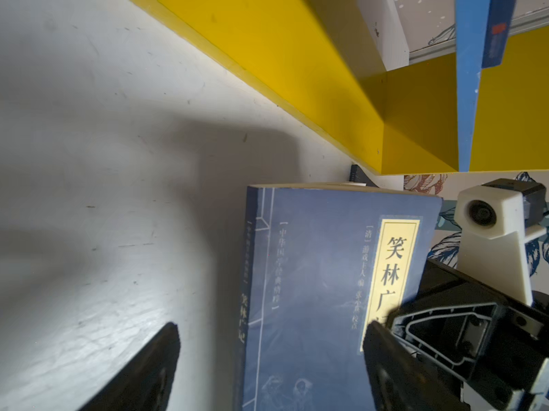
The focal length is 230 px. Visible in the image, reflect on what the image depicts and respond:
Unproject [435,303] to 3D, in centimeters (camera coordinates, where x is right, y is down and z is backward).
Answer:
(11.7, 6.6, -17.1)

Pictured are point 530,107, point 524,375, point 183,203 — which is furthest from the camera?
point 530,107

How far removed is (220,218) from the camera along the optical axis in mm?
166

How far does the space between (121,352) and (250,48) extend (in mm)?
195

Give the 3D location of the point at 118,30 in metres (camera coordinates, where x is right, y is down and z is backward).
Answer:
(-0.078, -0.082, -0.113)

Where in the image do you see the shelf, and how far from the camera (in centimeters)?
(281,64), 19.9 centimeters

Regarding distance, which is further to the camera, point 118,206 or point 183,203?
point 183,203

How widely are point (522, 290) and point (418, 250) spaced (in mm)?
89

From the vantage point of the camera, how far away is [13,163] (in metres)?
0.09

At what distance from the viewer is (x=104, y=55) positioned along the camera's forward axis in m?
0.11

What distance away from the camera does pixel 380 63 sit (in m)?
0.43

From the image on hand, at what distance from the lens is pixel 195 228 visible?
150 mm

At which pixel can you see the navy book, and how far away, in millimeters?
(313, 306), 134 millimeters

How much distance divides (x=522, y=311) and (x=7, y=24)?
0.32m

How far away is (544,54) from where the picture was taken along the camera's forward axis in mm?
338

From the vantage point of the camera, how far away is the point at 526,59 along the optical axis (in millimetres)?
349

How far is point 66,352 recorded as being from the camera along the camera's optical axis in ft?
0.33

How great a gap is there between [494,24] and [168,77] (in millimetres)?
173

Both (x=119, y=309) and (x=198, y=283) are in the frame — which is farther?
(x=198, y=283)
